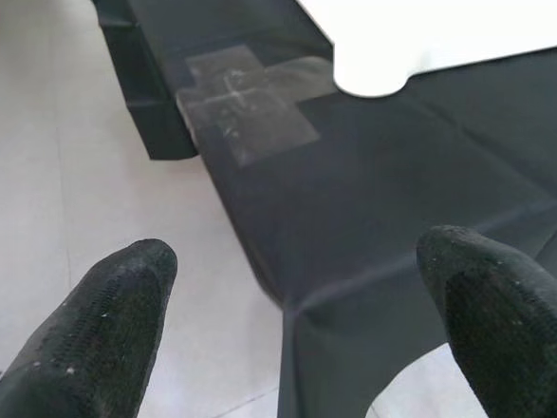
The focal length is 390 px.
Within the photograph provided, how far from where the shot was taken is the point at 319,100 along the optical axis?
12.19 inches

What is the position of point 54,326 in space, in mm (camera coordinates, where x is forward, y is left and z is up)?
(63, 37, -19)

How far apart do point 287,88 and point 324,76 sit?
0.04 metres

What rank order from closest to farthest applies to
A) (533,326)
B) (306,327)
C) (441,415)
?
(533,326), (306,327), (441,415)

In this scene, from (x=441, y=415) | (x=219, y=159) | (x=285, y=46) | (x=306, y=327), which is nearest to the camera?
(x=306, y=327)

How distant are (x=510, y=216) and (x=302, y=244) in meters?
0.12

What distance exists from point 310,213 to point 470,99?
0.16 metres

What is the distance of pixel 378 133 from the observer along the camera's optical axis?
0.28m

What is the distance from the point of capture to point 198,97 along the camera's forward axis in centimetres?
32.6

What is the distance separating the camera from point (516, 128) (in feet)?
0.89

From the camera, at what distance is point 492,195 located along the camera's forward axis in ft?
0.77

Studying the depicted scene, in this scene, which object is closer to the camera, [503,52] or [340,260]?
[340,260]

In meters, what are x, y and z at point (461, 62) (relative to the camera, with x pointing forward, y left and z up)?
(0.320, -0.152, 0.122)

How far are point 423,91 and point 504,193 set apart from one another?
0.359 feet

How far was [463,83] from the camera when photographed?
0.31 meters

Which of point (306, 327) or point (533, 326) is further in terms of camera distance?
point (306, 327)

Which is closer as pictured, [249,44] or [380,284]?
[380,284]

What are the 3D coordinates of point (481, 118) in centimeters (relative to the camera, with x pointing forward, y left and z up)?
(28.0, -14.8, 6.6)

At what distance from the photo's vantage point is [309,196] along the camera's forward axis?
0.25m

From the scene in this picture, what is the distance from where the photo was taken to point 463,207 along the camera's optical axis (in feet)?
0.76

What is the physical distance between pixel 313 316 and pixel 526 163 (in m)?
0.17

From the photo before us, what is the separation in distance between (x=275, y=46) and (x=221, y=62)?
0.182 ft

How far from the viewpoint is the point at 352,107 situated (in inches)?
11.77
